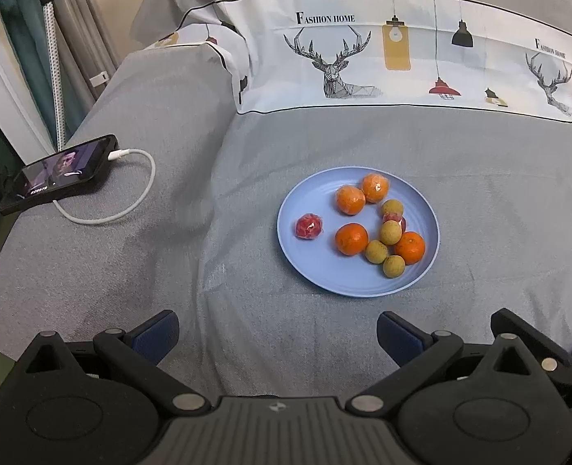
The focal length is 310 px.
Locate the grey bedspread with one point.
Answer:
(125, 261)

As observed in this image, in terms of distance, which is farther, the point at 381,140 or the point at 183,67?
the point at 381,140

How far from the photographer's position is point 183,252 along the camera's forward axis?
32.7cm

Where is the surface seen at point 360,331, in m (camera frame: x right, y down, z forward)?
(0.078, 0.103, 0.299)

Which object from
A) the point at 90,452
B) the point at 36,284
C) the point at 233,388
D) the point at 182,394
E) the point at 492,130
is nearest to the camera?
the point at 90,452

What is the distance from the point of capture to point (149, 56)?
425 millimetres

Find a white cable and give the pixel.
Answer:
(153, 170)

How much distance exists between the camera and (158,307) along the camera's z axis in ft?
0.835

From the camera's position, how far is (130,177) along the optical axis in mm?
259

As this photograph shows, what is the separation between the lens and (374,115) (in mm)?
532

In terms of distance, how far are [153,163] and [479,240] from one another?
391 mm

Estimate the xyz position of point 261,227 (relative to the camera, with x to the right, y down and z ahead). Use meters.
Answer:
(-0.031, -0.006, 0.389)

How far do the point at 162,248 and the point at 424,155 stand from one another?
1.360 ft

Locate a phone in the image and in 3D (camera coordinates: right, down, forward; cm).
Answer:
(60,174), at (-22.9, -6.1, 24.3)

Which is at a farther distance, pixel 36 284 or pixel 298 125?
pixel 298 125

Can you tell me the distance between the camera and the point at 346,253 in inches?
13.46

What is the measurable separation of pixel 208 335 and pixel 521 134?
26.51 inches

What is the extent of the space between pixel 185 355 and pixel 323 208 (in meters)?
0.247

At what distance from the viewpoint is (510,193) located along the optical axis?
0.385 metres

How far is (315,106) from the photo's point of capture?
57.2cm
